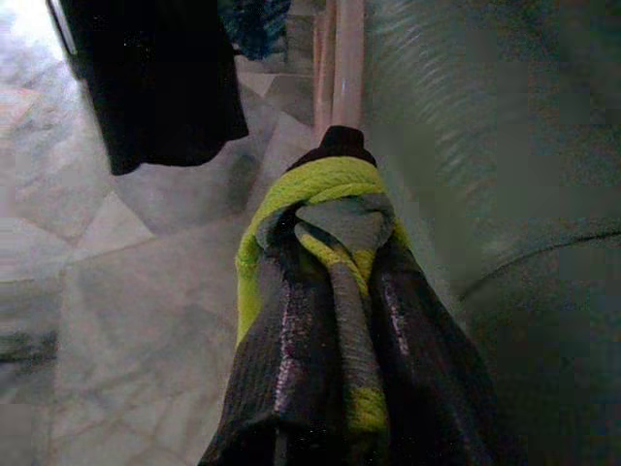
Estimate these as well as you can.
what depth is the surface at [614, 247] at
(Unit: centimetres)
40.4 cm
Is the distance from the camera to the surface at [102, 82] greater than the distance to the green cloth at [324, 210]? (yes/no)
yes
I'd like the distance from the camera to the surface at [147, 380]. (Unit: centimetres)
71.4 cm
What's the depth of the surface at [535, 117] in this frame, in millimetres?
469 mm
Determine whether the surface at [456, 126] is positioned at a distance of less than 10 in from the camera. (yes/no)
no
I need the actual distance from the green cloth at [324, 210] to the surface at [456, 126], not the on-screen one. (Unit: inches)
18.5 in
